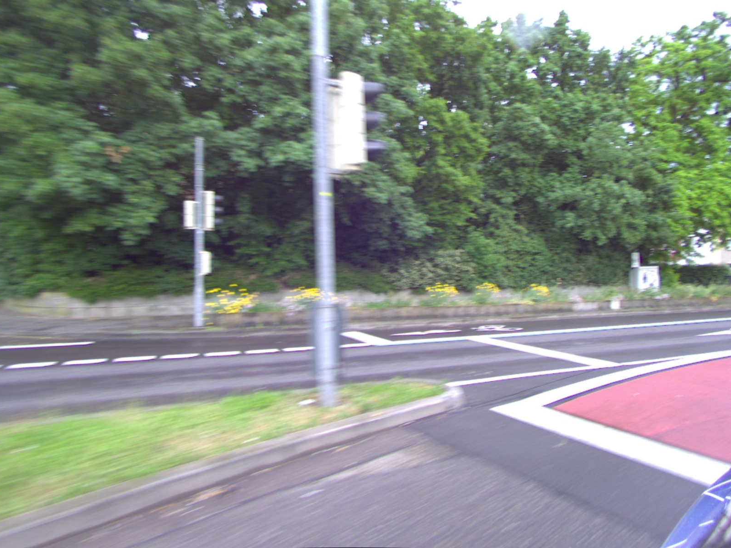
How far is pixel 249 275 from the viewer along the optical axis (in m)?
14.3

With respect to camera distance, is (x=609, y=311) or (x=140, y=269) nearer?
(x=140, y=269)

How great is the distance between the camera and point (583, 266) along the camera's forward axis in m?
21.8

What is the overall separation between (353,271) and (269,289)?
3.33m

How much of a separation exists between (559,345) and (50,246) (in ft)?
40.6

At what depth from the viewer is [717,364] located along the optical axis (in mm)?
7367

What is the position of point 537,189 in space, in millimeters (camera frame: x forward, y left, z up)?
(20128, -7561, 3579)

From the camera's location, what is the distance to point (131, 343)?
8765 millimetres

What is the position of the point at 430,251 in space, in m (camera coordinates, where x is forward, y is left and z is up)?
(17.60, -2.51, 0.82)

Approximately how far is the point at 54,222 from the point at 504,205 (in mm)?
16280

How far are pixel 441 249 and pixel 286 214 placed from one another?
20.2ft

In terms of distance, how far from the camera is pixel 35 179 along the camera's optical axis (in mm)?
8936

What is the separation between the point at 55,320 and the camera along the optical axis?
11.3 metres

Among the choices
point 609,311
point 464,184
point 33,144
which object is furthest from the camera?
point 464,184

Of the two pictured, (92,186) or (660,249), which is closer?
(92,186)

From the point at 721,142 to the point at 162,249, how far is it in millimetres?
25721

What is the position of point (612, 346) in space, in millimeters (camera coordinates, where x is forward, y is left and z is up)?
(9075, -4874, -1369)

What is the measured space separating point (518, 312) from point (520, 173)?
7222mm

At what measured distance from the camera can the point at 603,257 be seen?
2262cm

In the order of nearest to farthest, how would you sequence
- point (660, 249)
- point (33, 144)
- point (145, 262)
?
point (33, 144) < point (145, 262) < point (660, 249)

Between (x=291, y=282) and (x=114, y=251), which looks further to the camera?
(x=291, y=282)

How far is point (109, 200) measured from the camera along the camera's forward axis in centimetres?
1159

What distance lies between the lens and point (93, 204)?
1176 centimetres
